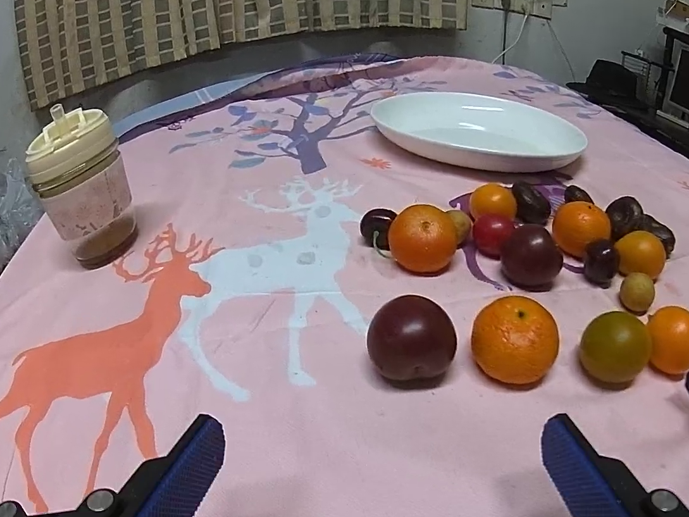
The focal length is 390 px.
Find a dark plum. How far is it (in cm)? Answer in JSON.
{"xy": [410, 338], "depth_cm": 16.8}
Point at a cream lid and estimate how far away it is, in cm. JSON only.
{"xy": [73, 145], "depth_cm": 19.9}
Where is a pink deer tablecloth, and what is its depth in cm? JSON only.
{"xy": [323, 495], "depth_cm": 14.3}
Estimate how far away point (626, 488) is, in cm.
6.7
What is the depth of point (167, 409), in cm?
17.1
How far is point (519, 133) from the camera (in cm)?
44.8
